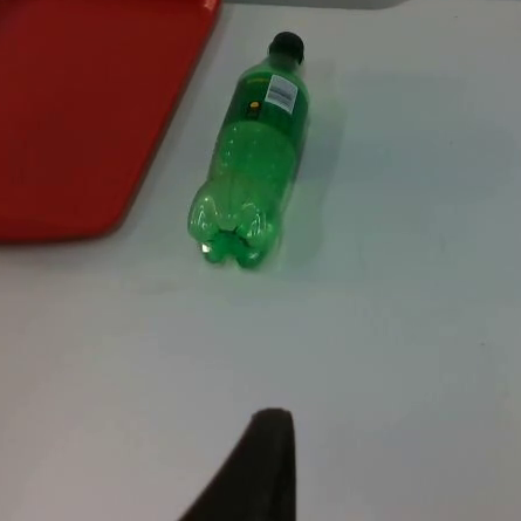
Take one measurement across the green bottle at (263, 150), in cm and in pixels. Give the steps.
Physical size ≈ 6.2 cm
Edges: (218, 138), (299, 160)
Apparent size = sqrt((299 - 218)^2 + (160 - 138)^2) = 84 px
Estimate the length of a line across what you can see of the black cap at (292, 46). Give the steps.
Physical size ≈ 2.8 cm
Edges: (273, 40), (304, 51)
Apparent size = sqrt((304 - 273)^2 + (51 - 40)^2) = 33 px
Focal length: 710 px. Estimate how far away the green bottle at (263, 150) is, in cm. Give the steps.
Distance from the camera = focal length * physical size / apparent size = 710 * 6.2 / 84 = 52.4 cm
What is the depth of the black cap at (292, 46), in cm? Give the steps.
Distance from the camera = focal length * physical size / apparent size = 710 * 2.8 / 33 = 60.2 cm
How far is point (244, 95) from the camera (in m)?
0.55
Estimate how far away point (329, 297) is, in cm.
48.9
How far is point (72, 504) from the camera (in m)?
0.40
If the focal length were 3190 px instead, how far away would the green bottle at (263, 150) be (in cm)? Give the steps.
Distance from the camera = focal length * physical size / apparent size = 3190 * 6.2 / 84 = 235.5 cm
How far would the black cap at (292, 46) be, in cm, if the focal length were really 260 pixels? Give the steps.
Distance from the camera = focal length * physical size / apparent size = 260 * 2.8 / 33 = 22.1 cm
